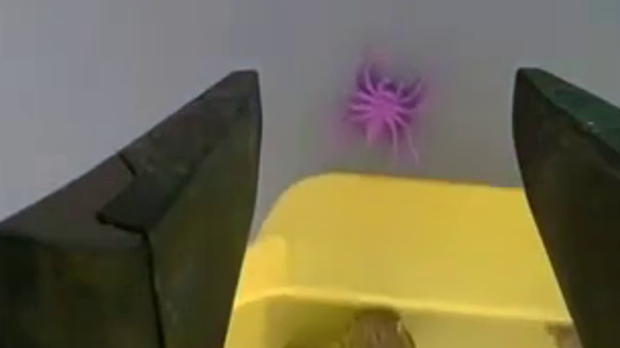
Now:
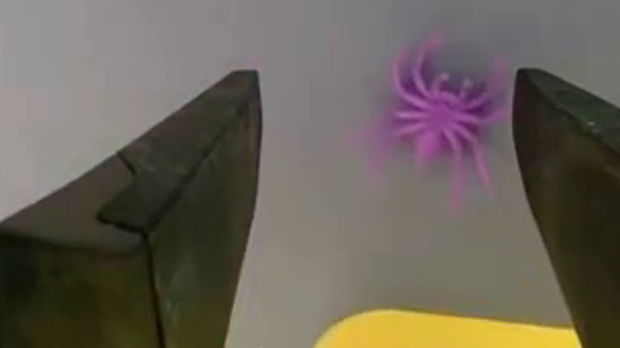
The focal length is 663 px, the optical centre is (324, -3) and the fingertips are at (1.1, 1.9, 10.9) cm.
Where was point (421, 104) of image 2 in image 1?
[370, 99]
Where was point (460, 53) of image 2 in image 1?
[397, 64]
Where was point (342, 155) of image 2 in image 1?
[313, 136]
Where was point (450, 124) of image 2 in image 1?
[391, 114]
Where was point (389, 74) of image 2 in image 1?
[344, 76]
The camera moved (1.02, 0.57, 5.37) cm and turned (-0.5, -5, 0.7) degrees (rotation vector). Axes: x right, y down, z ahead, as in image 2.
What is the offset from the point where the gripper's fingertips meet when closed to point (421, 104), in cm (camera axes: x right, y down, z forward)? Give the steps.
In image 1: (370, 99)
Lens distortion: small
Corrected for the turn = (370, 99) rotated by (0.5, 5, -0.7) degrees = (430, 93)
Shift in y = 93 - 104 = -11 px
Pixels from centre = 93 - (-3) = 96 px
Depth = (focal length * move down - pixels from centre * move ahead) / shift = (663 * 0.57 - 96 * 5.37) / (-11) = (377.91 - 515.52) / (-11) = -137.61 / (-11) = 12.5 cm
Right of the camera = (x - centre x) * depth / focal length = (421 - 324) * 12.5 / 663 = 1.8 cm
Down from the camera = (y - centre y) * depth / focal length = (104 - (-3)) * 12.5 / 663 = 2.0 cm
From the fingertips = (right, down, depth) - fingertips = (1.8, 2.0, 12.5) - (1.1, 1.9, 10.9) = (0.7, 0.1, 1.6) cm
If I closed now, would that point be between the fingertips? maybe
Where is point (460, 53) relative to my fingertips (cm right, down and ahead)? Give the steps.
In image 1: (397, 64)
Lens distortion: small
Corrected for the turn = (397, 64) rotated by (0.5, 5, -0.7) degrees = (457, 58)
Shift in y = 58 - 53 = 5 px, too small to triangulate
Estimated depth: about 13.1 cm
Right of the camera = (x - centre x) * depth / focal length = (460 - 324) * 13.1 / 663 = 2.7 cm
Down from the camera = (y - centre y) * depth / focal length = (53 - (-3)) * 13.1 / 663 = 1.1 cm
From the fingertips = (right, down, depth) - fingertips = (2.7, 1.1, 13.1) - (1.1, 1.9, 10.9) = (1.6, -0.8, 2.2) cm
If I closed now, would that point be between the fingertips? no
